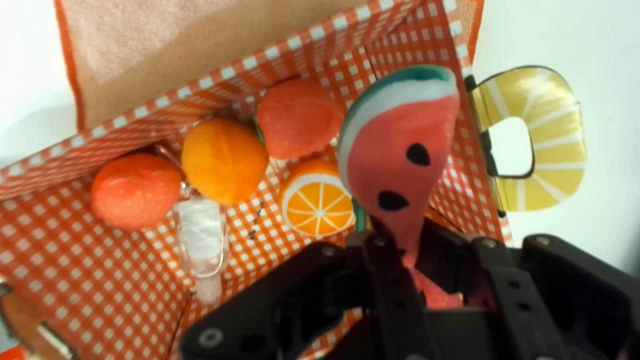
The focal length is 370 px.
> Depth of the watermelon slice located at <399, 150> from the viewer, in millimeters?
131
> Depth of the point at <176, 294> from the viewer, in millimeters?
298
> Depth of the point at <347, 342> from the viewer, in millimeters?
87
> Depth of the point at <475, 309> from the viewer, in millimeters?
92
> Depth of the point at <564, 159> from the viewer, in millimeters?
178
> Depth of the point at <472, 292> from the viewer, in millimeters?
94
